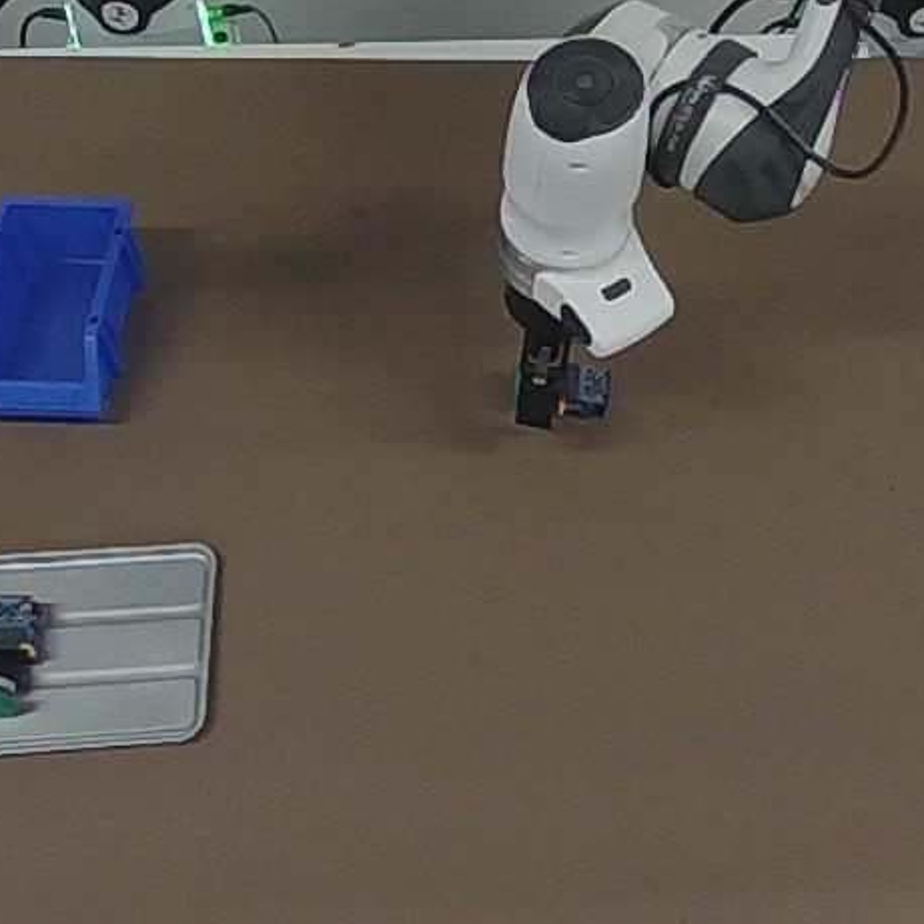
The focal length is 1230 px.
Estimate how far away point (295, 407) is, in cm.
100.7
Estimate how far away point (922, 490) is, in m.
0.972
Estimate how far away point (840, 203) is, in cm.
114.2
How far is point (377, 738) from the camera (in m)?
0.856
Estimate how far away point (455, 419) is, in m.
1.001
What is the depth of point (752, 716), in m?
0.866
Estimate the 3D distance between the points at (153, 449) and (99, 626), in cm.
14.7
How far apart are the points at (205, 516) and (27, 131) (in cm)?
45.8
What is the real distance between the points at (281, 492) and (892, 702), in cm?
47.9
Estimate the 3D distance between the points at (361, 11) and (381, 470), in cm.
119.7
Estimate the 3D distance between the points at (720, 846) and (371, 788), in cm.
23.6
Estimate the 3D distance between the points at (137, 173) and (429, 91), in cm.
29.0
